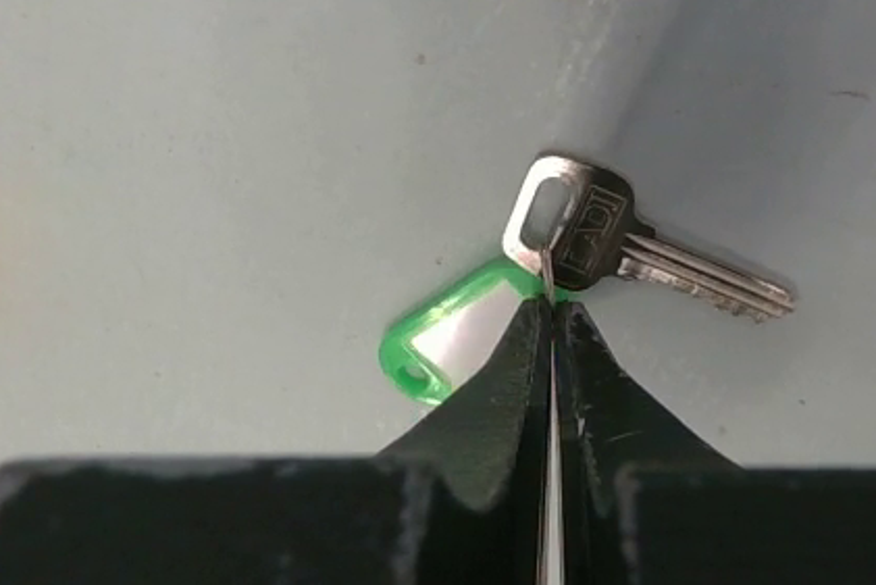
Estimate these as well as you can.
Q1. Report fingertip-to-silver key at (600, 238) range. Answer in a sentence.
A1. From the end effector fingertips to the silver key at (600, 238) it is 0.017 m.

Q2. What's the sideways correction so the jaws line up with the green tag at (448, 338)? Answer in a sentence.
A2. For the fingers to line up with the green tag at (448, 338), the hand should shift 0.022 m left.

Q3. How far in front of the end effector tip, along its axis, is the green tag at (448, 338)? Answer in a sentence.
A3. The fingertips would come level with the green tag at (448, 338) after a forward move of 0.008 m.

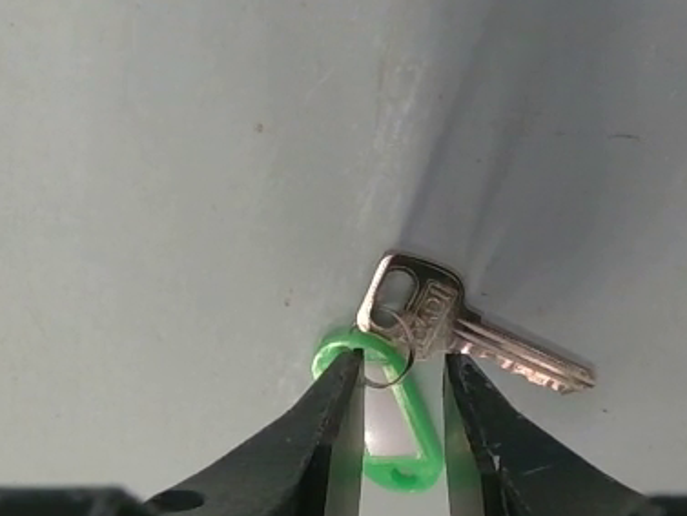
Q4. Report fingertip-to-silver key at (430, 318) range. Answer in a sentence.
A4. From the end effector fingertips to the silver key at (430, 318) it is 0.014 m.

